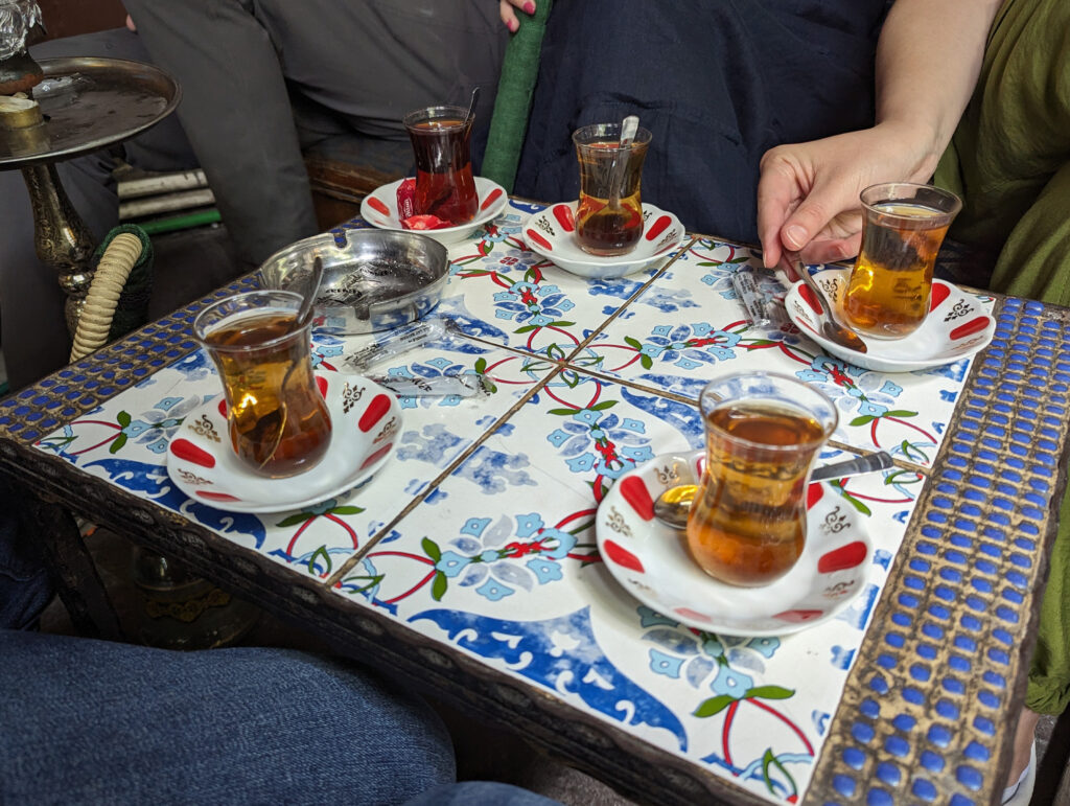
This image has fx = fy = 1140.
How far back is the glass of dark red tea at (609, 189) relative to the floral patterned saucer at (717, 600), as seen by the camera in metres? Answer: 0.248 metres
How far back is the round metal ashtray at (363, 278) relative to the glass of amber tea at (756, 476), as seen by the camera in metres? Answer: 0.280 metres
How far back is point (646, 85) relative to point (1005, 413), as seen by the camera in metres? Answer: 0.355 metres
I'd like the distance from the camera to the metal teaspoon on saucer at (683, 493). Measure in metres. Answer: 0.506 metres
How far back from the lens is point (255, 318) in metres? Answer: 0.560 metres
